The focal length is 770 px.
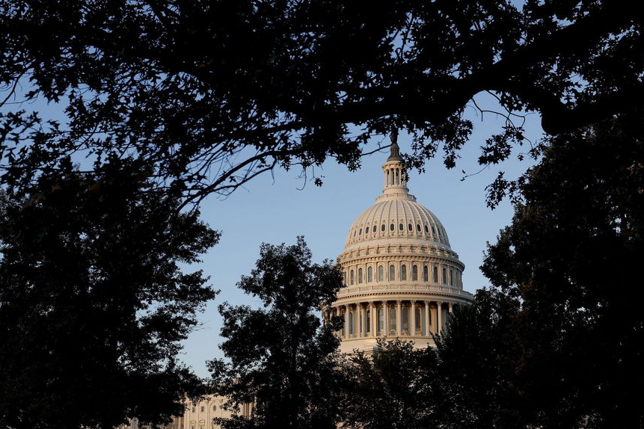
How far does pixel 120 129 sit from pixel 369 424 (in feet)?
189

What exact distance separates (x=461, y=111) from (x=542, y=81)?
174 centimetres

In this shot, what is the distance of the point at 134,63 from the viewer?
40.6 ft

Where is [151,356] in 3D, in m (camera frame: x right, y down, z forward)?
(-8.92, 7.42, 39.96)

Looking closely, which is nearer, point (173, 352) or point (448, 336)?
point (173, 352)

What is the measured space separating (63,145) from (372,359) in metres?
60.5

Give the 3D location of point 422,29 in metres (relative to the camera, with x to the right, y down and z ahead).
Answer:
(1.77, -3.24, 13.75)

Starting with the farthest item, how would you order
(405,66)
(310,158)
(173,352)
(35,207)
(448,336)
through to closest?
(448,336), (173,352), (310,158), (405,66), (35,207)

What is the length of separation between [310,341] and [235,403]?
555 centimetres

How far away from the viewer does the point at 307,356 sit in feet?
142

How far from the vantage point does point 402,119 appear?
14.4 meters

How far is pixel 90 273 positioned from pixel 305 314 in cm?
2219

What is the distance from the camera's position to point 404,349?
2698 inches

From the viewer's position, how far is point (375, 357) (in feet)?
227

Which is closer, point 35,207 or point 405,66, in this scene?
point 35,207

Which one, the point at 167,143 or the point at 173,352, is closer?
the point at 167,143

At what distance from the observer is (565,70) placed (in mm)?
16565

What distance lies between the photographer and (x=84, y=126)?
1234 centimetres

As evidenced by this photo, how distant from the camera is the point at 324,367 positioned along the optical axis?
144 ft

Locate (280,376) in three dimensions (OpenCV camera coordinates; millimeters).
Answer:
(-2299, 9045, 42811)

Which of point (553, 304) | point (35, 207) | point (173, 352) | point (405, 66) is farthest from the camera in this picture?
point (173, 352)

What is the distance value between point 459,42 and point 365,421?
56.0m

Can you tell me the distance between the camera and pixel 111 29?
12260 millimetres
